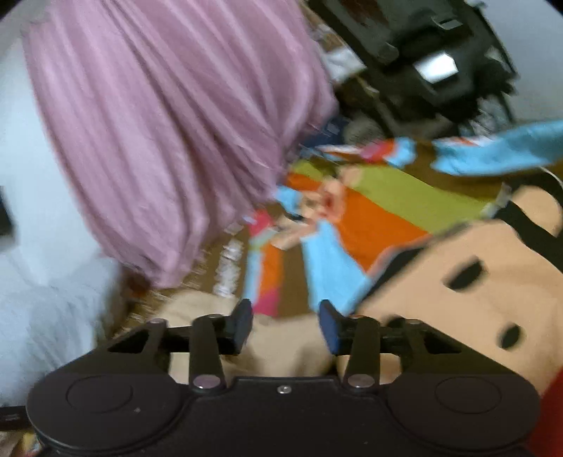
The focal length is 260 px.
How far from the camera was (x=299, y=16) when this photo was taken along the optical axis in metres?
1.064

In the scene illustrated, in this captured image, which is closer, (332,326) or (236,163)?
(332,326)

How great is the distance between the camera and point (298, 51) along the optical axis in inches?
48.35

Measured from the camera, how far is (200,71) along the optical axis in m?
1.158

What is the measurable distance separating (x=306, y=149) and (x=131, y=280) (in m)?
1.238

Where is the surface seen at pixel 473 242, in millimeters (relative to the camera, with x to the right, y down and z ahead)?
(146, 1, 166)

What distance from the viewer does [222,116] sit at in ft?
4.066

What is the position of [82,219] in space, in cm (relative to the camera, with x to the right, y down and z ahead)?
(-126.6, -14.1, 128.9)

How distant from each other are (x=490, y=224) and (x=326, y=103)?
51.96 inches

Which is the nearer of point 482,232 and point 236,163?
point 482,232

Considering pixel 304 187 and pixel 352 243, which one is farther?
pixel 304 187

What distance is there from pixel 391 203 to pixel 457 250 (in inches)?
7.47

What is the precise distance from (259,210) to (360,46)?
2.473 ft

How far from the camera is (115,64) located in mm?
983

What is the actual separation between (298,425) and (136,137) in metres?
1.385

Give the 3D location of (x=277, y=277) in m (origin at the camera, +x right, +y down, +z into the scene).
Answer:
(-0.013, 0.067, 0.493)

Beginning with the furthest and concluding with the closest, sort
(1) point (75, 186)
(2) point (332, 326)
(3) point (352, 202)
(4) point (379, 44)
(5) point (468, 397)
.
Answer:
(1) point (75, 186) → (4) point (379, 44) → (3) point (352, 202) → (2) point (332, 326) → (5) point (468, 397)

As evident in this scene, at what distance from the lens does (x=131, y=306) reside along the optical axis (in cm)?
116.7

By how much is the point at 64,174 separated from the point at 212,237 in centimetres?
106.2

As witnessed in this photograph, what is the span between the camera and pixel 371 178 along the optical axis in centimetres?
44.9

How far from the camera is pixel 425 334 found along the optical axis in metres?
0.077

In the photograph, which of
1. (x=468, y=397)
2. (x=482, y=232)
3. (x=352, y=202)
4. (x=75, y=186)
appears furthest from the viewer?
(x=75, y=186)

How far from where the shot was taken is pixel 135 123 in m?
1.074
